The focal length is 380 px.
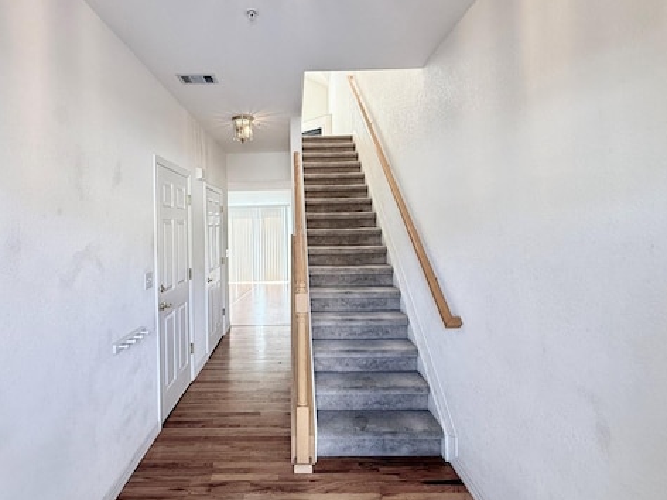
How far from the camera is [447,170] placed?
2334mm

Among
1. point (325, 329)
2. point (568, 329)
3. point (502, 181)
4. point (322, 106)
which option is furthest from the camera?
point (322, 106)

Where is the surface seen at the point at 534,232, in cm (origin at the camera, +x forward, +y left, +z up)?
(152, -75, 8)

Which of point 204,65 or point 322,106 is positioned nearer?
point 204,65

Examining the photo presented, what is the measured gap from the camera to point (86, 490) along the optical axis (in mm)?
1705

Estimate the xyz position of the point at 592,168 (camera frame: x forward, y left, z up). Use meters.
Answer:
(1.22, -0.77, 0.25)

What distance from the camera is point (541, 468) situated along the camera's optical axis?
1.58 meters

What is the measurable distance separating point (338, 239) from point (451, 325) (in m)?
1.89

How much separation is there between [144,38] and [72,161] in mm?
913

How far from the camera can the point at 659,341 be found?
1057mm

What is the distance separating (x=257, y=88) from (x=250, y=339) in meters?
3.30

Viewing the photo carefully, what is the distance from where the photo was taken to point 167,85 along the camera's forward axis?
2.68 meters

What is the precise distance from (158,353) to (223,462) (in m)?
0.87

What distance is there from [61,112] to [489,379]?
2.31 m

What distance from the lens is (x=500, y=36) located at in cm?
168

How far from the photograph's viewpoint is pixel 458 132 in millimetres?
2145

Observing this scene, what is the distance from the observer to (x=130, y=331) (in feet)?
7.17

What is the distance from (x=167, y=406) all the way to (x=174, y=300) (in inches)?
31.5

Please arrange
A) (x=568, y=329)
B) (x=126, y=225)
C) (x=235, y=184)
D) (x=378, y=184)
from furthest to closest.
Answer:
1. (x=235, y=184)
2. (x=378, y=184)
3. (x=126, y=225)
4. (x=568, y=329)

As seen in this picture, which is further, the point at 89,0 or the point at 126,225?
the point at 126,225

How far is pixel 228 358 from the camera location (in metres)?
4.24

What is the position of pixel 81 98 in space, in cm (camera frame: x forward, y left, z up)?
(160, 120, 72)

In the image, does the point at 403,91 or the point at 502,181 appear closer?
the point at 502,181
